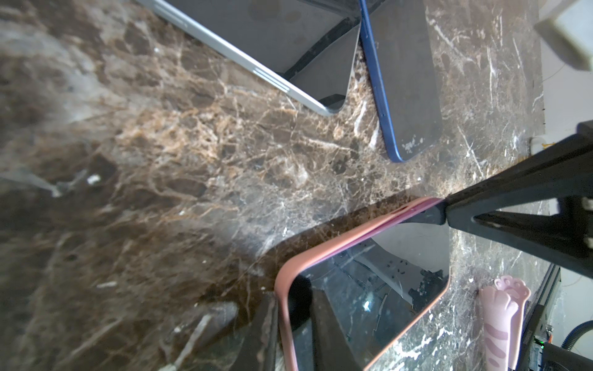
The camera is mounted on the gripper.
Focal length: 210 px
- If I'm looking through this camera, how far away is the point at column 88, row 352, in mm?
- Roughly 66 mm
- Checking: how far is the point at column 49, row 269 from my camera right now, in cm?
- Roughly 6.1 cm
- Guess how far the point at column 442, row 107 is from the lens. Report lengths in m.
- Roughly 0.189 m
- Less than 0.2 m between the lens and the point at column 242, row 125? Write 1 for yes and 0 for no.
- 1
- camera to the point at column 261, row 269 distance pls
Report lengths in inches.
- Roughly 3.8 in
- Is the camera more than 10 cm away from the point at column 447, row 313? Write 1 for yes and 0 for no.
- 1
